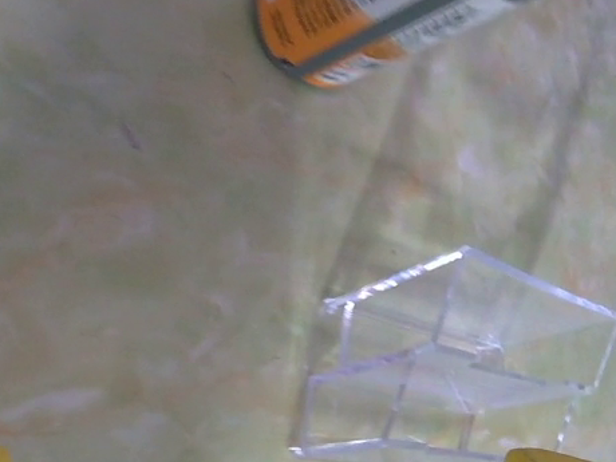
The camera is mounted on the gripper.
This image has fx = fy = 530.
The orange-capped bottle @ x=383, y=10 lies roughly 0.129 m from the fingertips.
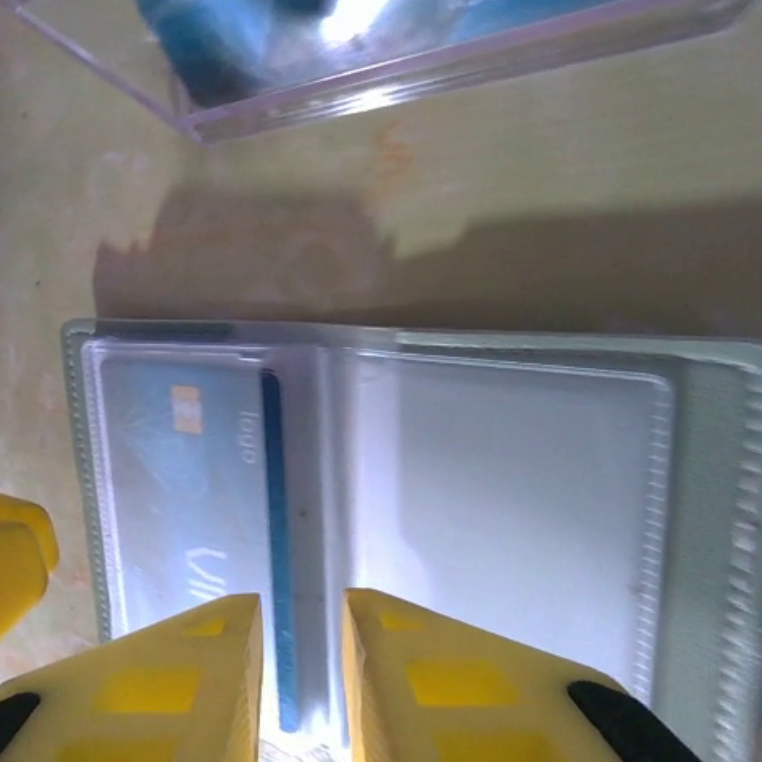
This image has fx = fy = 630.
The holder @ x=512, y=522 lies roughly 0.041 m from the fingertips.
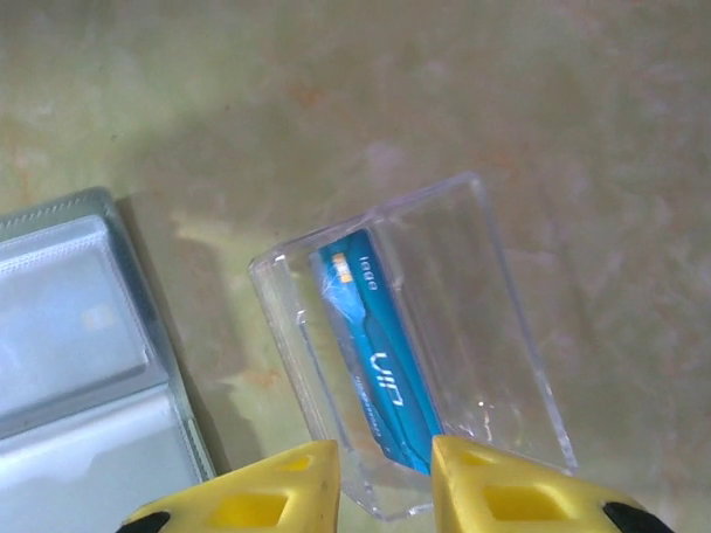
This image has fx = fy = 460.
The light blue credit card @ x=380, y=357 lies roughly 0.065 m from the fingertips.
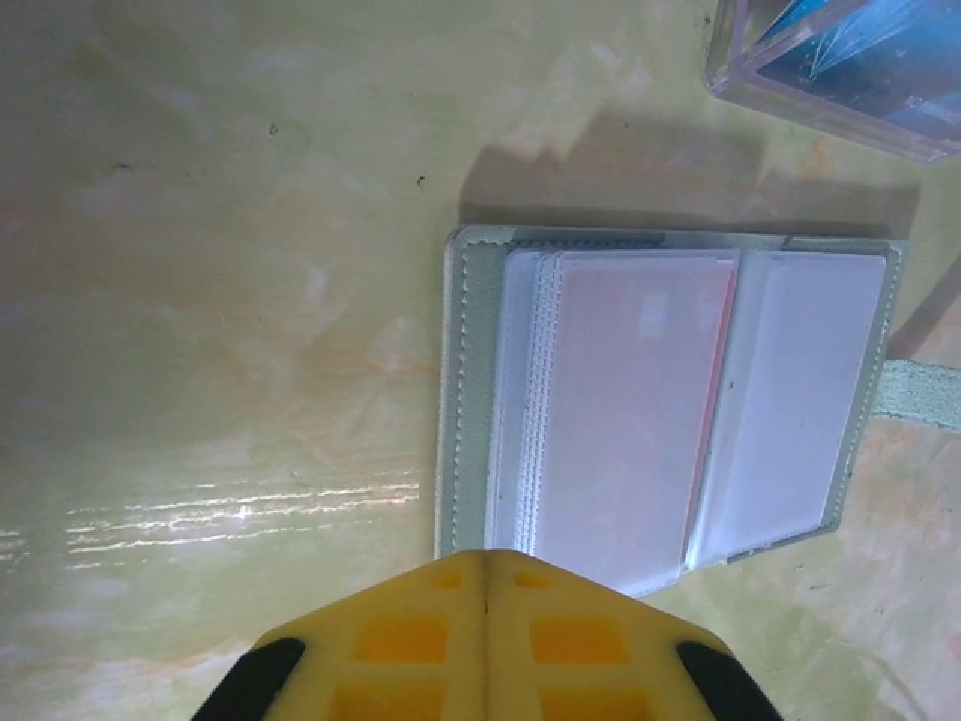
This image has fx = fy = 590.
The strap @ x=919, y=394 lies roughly 0.189 m from the fingertips.
